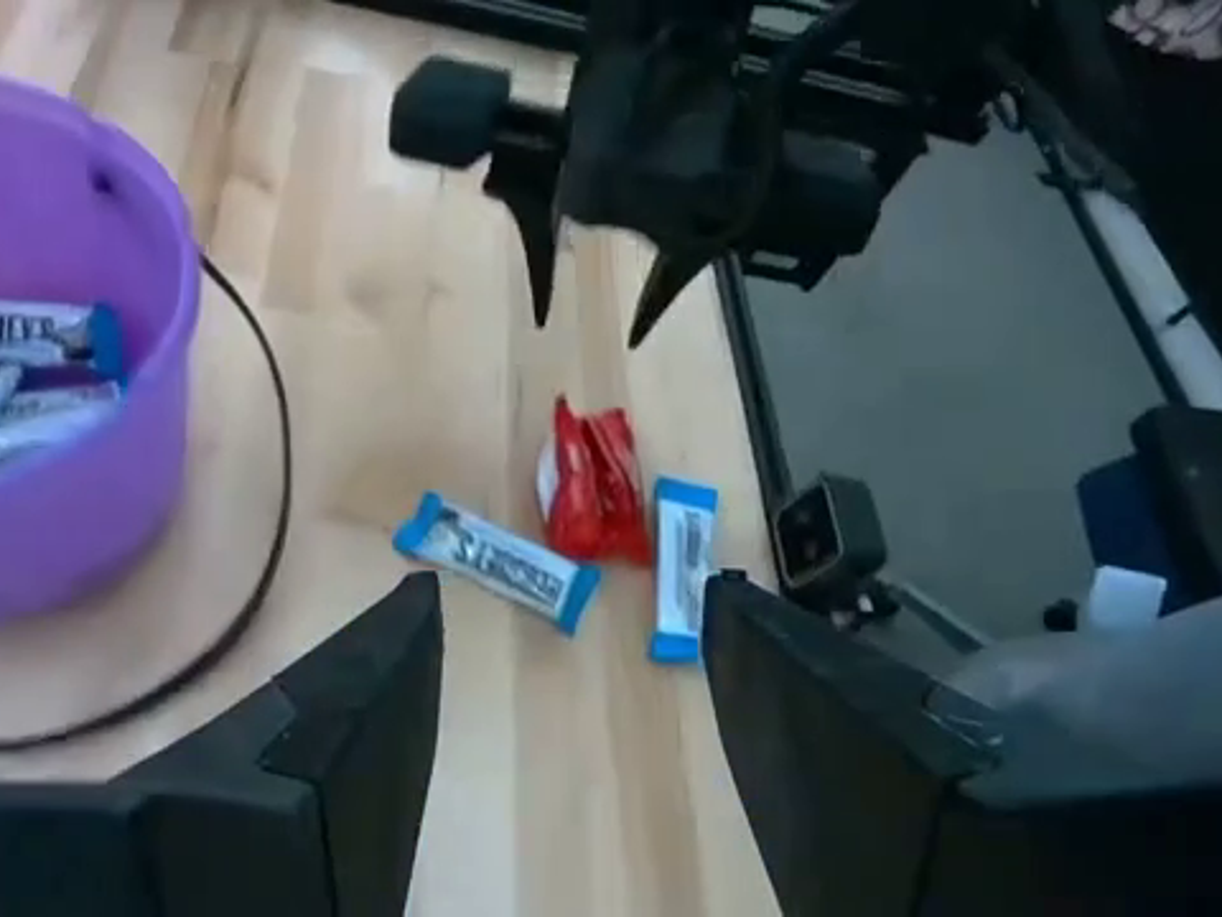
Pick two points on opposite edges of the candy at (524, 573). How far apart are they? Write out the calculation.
Real size: about 9.1 cm
Endpoints: (412, 518), (587, 604)
Apparent size = sqrt((587 - 412)^2 + (604 - 518)^2) = 195 px
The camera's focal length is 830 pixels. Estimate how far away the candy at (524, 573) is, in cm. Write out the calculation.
Depth = focal length * real size / apparent size = 830 * 9.1 / 195 = 38.7 cm
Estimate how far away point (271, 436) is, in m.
0.40
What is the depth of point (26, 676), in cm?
31.5
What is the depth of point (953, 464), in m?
1.66
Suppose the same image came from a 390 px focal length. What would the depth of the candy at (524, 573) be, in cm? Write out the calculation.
Depth = focal length * real size / apparent size = 390 * 9.1 / 195 = 18.2 cm
